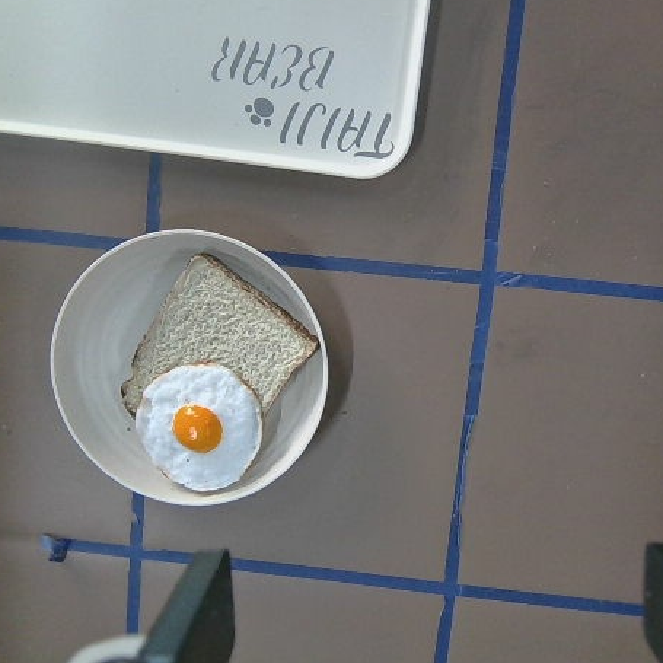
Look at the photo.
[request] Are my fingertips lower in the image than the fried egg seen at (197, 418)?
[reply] Yes
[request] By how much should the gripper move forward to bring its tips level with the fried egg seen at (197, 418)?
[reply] About 12.3 in
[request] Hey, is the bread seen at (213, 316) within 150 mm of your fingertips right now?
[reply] No
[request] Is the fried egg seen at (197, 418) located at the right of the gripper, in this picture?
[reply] No
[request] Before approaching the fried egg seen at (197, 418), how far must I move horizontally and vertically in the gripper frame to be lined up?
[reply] Left 5.6 in, down 1.9 in
